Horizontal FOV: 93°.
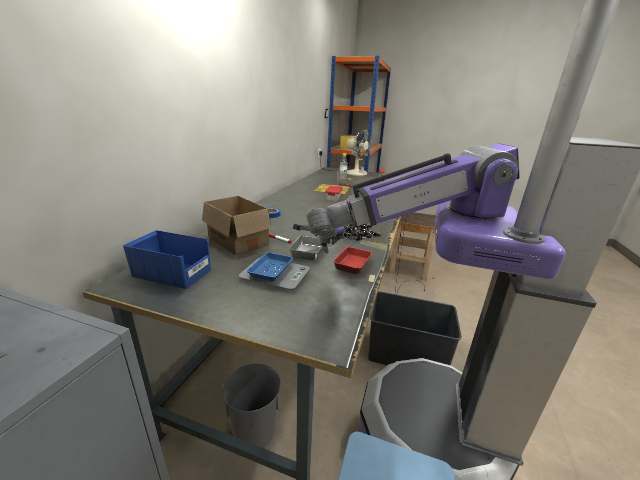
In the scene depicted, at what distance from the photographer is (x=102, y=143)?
1.00 m

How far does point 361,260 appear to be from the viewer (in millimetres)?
1256

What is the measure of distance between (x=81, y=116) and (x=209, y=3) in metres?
0.82

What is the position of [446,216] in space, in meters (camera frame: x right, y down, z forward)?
(0.364, -0.068, 0.876)

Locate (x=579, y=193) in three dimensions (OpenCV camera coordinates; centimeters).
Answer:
(62.8, -11.3, 73.7)

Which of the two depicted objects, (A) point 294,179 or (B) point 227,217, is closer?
(B) point 227,217

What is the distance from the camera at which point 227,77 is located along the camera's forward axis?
5.049 feet

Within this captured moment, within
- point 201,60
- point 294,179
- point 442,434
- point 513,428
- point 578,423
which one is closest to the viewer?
point 513,428

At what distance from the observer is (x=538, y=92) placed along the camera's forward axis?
323.3 cm

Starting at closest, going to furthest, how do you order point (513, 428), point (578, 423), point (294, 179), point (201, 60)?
point (513, 428) → point (201, 60) → point (578, 423) → point (294, 179)

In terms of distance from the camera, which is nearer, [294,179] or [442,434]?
[442,434]

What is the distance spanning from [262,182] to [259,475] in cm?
158.0

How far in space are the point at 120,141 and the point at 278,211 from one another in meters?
0.83

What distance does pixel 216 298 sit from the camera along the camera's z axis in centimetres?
98.1

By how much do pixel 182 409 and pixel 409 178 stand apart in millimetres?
1475

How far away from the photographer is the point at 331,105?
3066 mm

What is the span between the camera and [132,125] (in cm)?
109.2

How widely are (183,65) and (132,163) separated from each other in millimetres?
483

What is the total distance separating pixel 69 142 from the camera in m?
0.91

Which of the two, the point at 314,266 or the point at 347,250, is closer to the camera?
the point at 314,266

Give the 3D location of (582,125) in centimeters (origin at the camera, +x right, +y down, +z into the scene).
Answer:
(277.4, -121.0, 321.6)

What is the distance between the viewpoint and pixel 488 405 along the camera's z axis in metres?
1.02

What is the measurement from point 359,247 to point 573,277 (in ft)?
2.49
